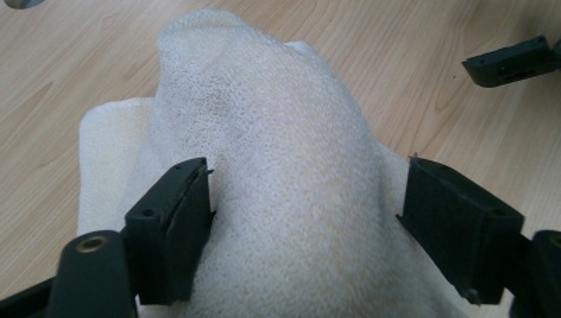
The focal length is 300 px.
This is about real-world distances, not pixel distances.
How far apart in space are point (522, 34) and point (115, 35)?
33.4 cm

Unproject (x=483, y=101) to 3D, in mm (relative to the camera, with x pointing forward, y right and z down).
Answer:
(220, 147, -42)

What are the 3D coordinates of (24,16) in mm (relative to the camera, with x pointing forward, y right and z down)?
(275, -236, -132)

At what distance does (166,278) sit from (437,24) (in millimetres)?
271

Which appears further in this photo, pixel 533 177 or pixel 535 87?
pixel 535 87

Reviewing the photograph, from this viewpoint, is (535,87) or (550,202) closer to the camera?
(550,202)

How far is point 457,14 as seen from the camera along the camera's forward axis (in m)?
0.248

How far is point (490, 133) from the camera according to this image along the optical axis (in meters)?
0.211

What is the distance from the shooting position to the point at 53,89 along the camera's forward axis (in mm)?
244

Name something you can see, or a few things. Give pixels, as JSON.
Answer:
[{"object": "towel", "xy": [288, 176]}]

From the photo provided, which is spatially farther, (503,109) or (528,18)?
(528,18)

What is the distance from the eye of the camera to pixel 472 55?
0.234 m

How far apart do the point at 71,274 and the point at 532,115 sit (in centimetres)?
27.3

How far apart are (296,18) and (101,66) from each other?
0.168 m

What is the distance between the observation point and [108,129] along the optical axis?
201 mm

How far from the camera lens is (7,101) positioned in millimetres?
242

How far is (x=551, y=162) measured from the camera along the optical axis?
0.201m

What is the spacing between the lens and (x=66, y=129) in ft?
0.755
